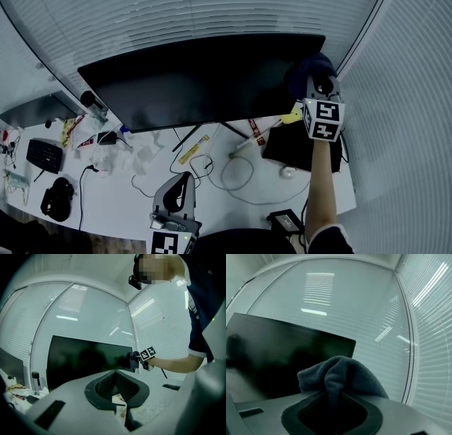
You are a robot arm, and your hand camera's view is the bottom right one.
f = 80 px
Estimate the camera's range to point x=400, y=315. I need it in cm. Approx. 38.9 cm.
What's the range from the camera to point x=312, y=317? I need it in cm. Approx. 37.8 cm.
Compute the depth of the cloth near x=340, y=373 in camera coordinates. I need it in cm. Approx. 9.2 cm.
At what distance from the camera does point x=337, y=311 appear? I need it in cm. Approx. 38.8 cm.
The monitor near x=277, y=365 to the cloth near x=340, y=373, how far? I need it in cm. Approx. 12.4 cm.
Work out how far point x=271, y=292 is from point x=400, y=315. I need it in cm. Approx. 103.7 cm.
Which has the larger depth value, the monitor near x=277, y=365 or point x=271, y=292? Point x=271, y=292.
